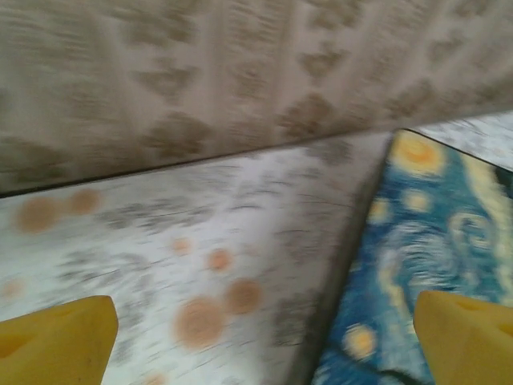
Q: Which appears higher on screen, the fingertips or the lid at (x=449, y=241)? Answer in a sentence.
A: In the image, the lid at (x=449, y=241) appears higher than the fingertips.
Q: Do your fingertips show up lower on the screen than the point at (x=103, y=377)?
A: No.
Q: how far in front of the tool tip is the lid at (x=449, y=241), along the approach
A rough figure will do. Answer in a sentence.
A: Projected onto the approach axis, the distance from the fingertips to the lid at (x=449, y=241) comes to 4 inches.
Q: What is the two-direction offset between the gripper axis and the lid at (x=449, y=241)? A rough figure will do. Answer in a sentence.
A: The sideways and vertical offset from the gripper's axis to the lid at (x=449, y=241) is 5 inches to the right and 2 inches down.
